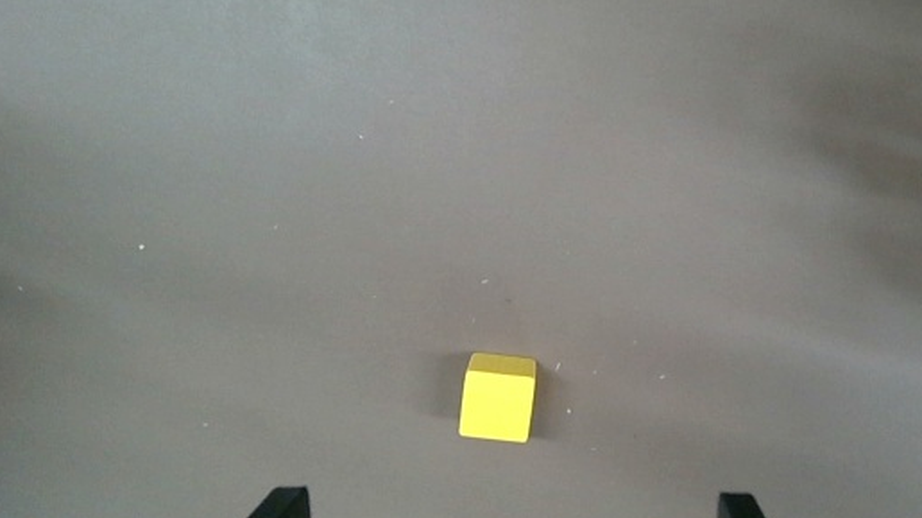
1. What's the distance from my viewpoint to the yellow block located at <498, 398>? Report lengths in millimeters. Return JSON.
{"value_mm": 495}
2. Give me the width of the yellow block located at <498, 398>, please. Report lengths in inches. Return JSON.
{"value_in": 2.0}
